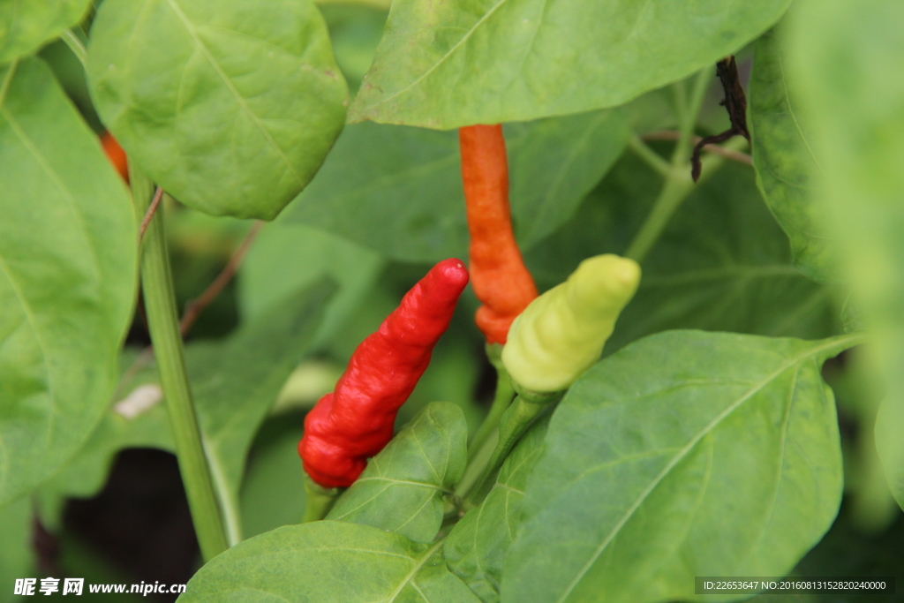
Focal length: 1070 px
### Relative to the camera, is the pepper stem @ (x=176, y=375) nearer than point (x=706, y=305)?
Yes.

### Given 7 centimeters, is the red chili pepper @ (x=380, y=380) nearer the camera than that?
No.

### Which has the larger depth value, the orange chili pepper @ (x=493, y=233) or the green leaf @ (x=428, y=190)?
The green leaf.

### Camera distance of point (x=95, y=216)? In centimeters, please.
13.8 centimeters.

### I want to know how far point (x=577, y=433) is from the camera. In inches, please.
5.0 inches.

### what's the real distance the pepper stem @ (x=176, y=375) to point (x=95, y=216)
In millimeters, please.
31 millimeters.

